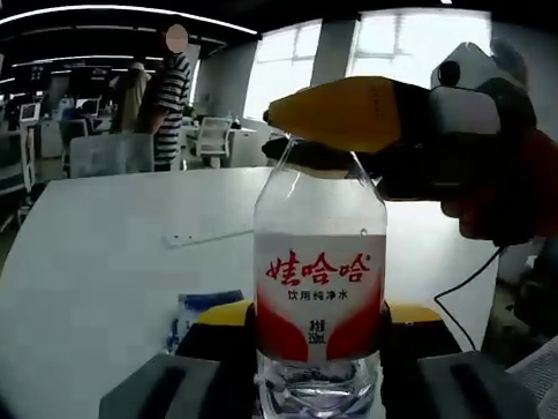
How far does the surface at (x=509, y=65) lie from the point of view of this shot? In centimetres, please. Return JSON.
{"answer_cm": 8.1}
How far into the scene is the surface at (x=283, y=47), counting from the camera? In centimetres, please. Return JSON.
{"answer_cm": 353.3}
Depth reading at the surface at (x=143, y=239)? In centimetres, please. Return JSON.
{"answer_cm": 49.5}
